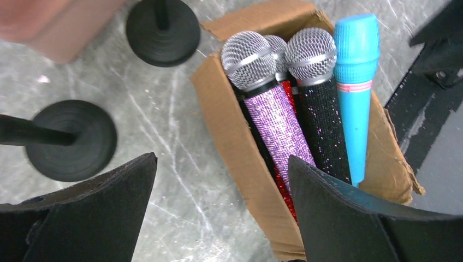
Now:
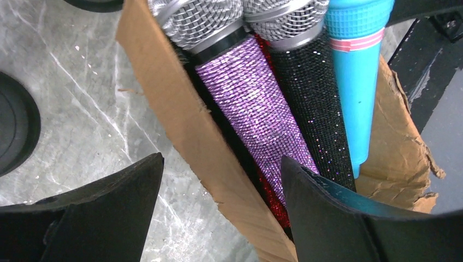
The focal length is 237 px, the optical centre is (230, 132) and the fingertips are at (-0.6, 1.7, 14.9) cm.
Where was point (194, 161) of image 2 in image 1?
[233, 164]
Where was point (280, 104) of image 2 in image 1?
[296, 126]
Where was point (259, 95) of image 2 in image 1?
[282, 119]
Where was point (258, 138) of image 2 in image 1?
[279, 148]
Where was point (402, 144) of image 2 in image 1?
[392, 166]
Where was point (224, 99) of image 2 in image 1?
[259, 120]
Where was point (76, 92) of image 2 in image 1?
[143, 121]
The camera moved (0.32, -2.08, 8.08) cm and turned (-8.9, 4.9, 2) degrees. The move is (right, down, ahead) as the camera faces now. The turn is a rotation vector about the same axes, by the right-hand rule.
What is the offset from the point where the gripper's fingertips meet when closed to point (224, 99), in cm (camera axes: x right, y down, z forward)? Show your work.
In image 1: (259, 120)
Lens distortion: too large to triangulate
Depth by eye ≈ 14.2 cm
Right of the camera = (x − centre x) × depth / focal length = (224 − 230) × 14.2 / 237 = -0.4 cm
Down from the camera = (y − centre y) × depth / focal length = (99 − 132) × 14.2 / 237 = -2.0 cm
From the fingertips = (right, down, depth) − fingertips = (-0.4, -2.0, 14.2) − (-0.6, 1.7, 14.9) = (0.2, -3.7, -0.7) cm
Would the fingertips close on that exact spot? no
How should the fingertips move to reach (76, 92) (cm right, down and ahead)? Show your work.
In image 1: (143, 121)
Lens distortion: small
Corrected for the turn = (143, 121) rotated by (8.9, -4.9, -2) degrees = (116, 86)
Disparity in x = 116 − 76 = 40 px
Pixels from centre = 116 − 230 = -114 px
Depth = (focal length × move right − pixels from centre × move ahead) / disparity = (237 × 0.32 − (-114) × 8.08) / 40 = (75.84 − (-921.12)) / 40 = 996.96 / 40 = 24.9 cm
Right of the camera ≈ -16.5 cm
Down from the camera ≈ -4.3 cm
From the fingertips = (right, down, depth) − fingertips = (-16.5, -4.3, 24.9) − (-0.6, 1.7, 14.9) = (-15.9, -6.0, 10.0) cm
Would the fingertips close on that exact spot? no
